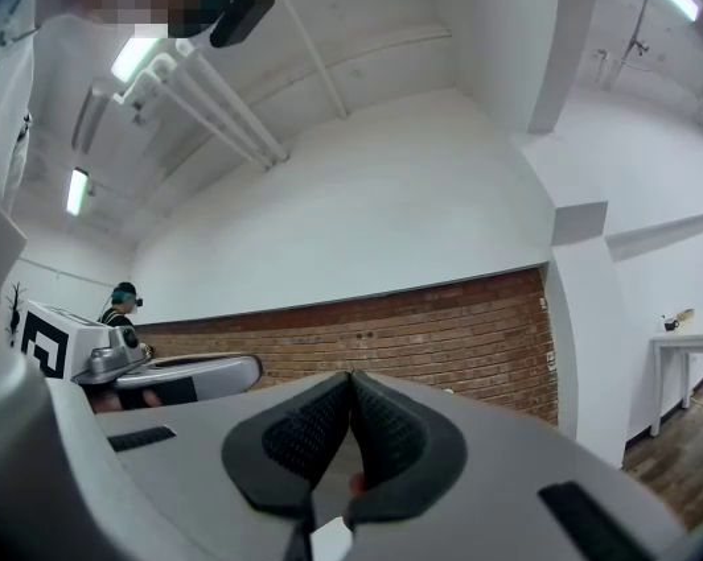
nearer item, pixel (173, 250) vs the brick wall at (452, 329)	brick wall at (452, 329)
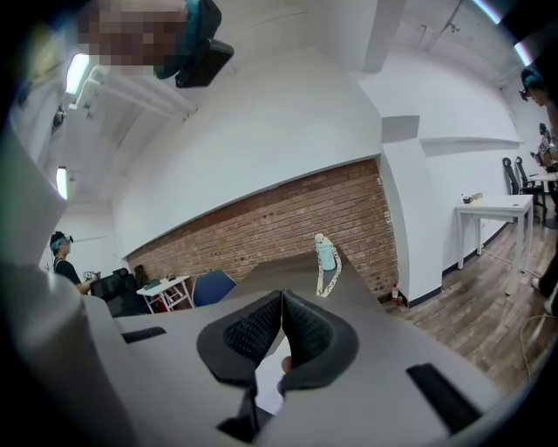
nearer item, pixel (193, 167) vs the bottle at (325, 254)	bottle at (325, 254)
